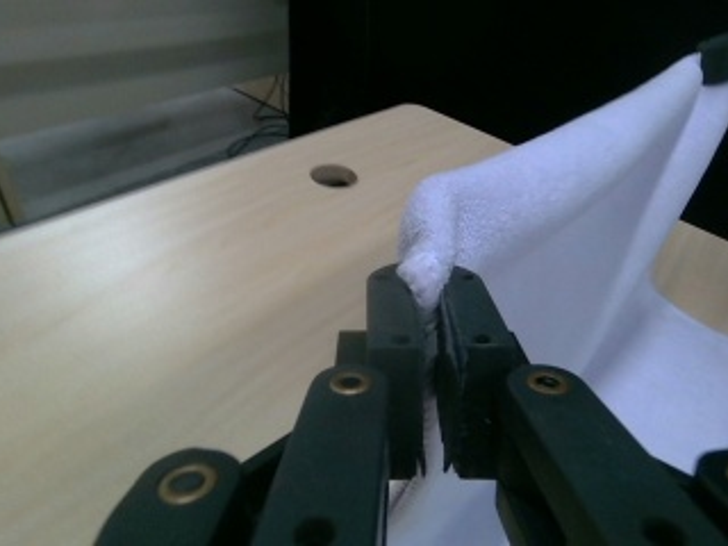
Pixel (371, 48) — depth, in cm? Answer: about 133.0 cm
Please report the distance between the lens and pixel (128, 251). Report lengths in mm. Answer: about 385 mm
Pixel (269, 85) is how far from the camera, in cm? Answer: about 221.6 cm
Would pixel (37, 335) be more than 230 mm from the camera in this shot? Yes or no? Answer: yes
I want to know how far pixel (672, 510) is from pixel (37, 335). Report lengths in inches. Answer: about 14.1 in
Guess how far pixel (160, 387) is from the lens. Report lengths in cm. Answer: about 29.7 cm
